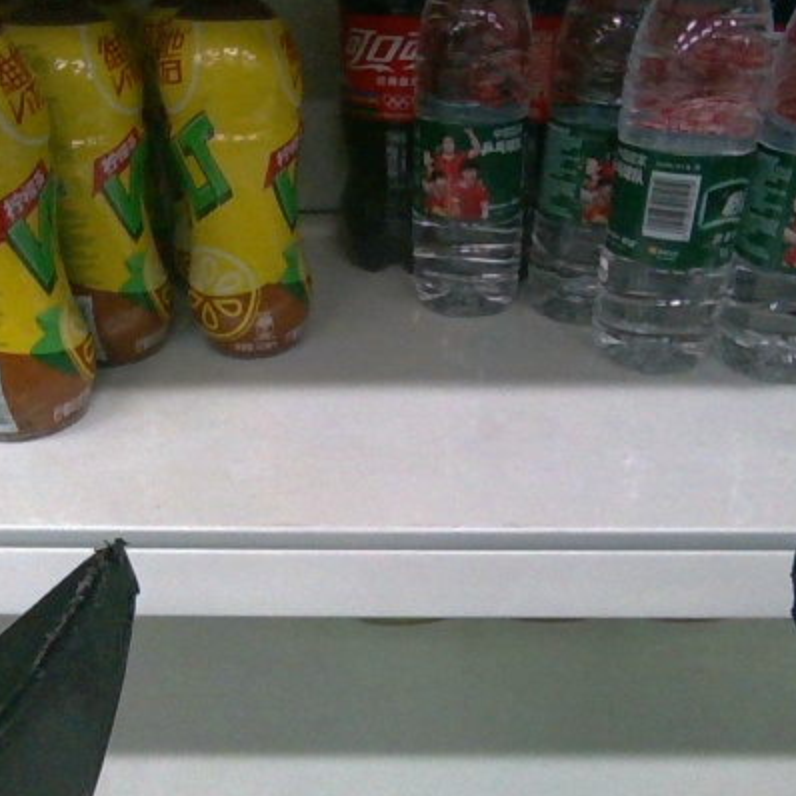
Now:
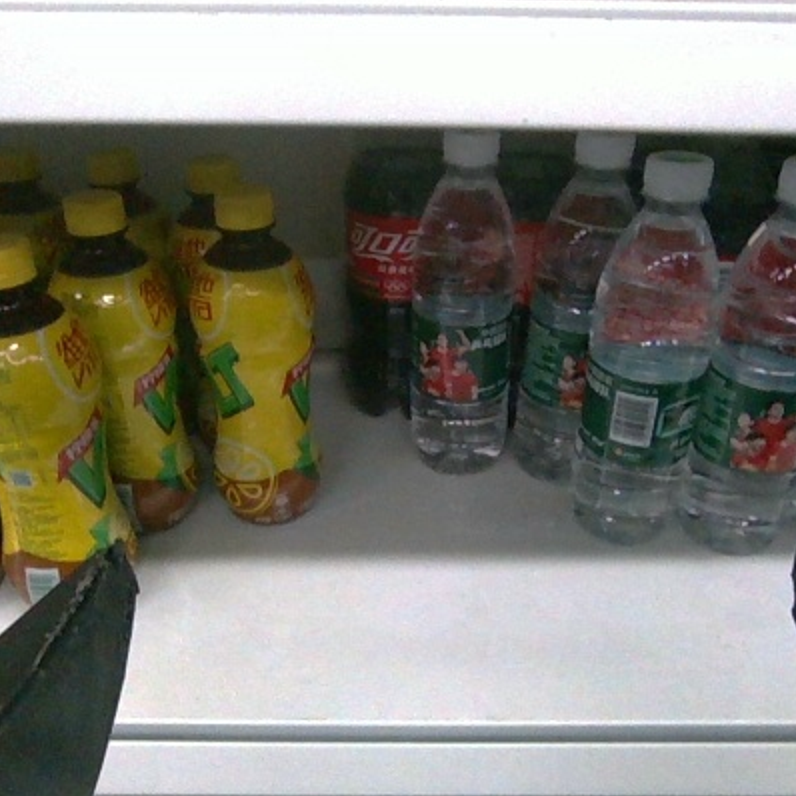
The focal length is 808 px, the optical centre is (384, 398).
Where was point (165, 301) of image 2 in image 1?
[128, 67]
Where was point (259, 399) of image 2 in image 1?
[238, 189]
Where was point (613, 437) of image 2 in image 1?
[646, 232]
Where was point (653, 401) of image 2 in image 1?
[694, 179]
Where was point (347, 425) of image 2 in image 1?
[341, 274]
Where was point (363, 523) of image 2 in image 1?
[358, 356]
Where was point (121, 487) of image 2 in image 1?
[79, 297]
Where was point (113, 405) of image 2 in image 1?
[68, 192]
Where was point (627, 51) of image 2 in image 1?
out of view
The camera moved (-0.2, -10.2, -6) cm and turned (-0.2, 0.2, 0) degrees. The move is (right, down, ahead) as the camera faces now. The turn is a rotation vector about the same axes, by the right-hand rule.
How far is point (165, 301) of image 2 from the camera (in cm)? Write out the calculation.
Same point in image 1: (128, 67)
Lens distortion: small
Corrected for the turn = (128, 67) rotated by (0.2, -0.2, 0) degrees = (125, 63)
Shift in y = 63 - 301 = -238 px
Pixels from centre = 63 - 398 = -335 px
Depth = (focal length * move down - pixels from centre * move ahead) / shift = (808 * (-10.2) - (-335) * (-6)) / (-238) = (-8241.6 - 2010) / (-238) = -10251.6 / (-238) = 43.1 cm
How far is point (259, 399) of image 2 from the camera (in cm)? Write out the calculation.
Same point in image 1: (238, 189)
Lens distortion: small
Corrected for the turn = (238, 189) rotated by (0.2, -0.2, 0) degrees = (235, 186)
Shift in y = 186 - 399 = -213 px
Pixels from centre = 186 - 398 = -212 px
Depth = (focal length * move down - pixels from centre * move ahead) / shift = (808 * (-10.2) - (-212) * (-6)) / (-213) = (-8241.6 - 1272) / (-213) = -9513.6 / (-213) = 44.7 cm
